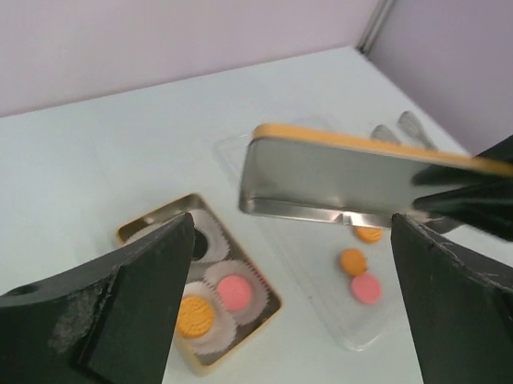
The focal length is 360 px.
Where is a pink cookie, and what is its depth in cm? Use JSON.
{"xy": [367, 290], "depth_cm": 51.3}
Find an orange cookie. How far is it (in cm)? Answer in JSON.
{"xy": [196, 315], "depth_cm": 41.5}
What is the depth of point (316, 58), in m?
0.859
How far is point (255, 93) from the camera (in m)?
0.714
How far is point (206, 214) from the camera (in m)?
0.484
